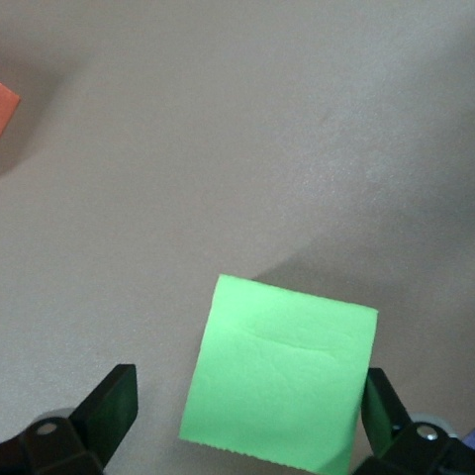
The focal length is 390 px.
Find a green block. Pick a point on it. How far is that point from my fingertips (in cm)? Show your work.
Where the fingertips would meet: at (250, 386), depth ≈ 16.4 cm
Green block: at (276, 390), depth ≈ 13.4 cm
Forward = object depth − fingertip depth = 13.4 − 16.4 = -3.0 cm
Right of the fingertips ≈ 1.1 cm
Down from the fingertips ≈ -1.0 cm
Straight-line distance = √(forward² + right² + down²) = √((-3.0)² + 1.1² + (-1.0)²) = 3.3 cm
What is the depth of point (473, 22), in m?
0.214
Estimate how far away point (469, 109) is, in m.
0.208
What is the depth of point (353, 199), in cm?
20.3
